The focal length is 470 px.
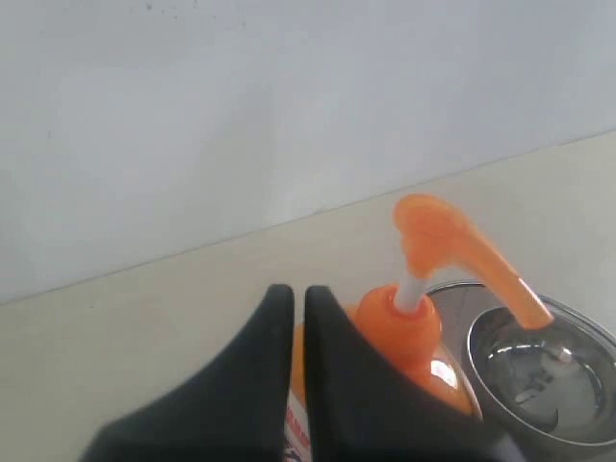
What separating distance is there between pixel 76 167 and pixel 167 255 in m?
0.158

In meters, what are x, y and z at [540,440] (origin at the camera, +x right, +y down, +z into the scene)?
(0.170, 0.168, 0.347)

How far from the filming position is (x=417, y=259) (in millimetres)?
168

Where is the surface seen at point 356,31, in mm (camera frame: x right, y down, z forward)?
(53, -187, 500)

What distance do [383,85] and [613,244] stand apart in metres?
0.372

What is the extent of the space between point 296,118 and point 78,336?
1.034 feet

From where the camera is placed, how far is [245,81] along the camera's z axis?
472 mm

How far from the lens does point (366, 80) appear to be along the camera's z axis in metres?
0.547

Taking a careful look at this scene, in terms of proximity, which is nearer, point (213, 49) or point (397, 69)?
point (213, 49)

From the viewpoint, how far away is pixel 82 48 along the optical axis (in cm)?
38.2

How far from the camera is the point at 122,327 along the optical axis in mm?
477

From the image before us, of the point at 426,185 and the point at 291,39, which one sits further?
the point at 426,185

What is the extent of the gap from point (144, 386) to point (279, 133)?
11.38 inches

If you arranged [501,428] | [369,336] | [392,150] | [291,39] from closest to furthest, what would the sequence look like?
[369,336] < [501,428] < [291,39] < [392,150]

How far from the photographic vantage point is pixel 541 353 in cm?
43.6

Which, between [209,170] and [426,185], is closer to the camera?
[209,170]

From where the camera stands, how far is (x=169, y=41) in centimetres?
41.3

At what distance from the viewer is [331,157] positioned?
59.6cm

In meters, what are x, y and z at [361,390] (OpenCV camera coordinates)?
(0.008, 0.026, 0.067)

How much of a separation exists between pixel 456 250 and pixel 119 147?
376 mm

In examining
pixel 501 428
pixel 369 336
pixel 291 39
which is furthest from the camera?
pixel 291 39

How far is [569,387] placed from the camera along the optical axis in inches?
16.46

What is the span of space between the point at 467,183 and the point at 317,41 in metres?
0.364
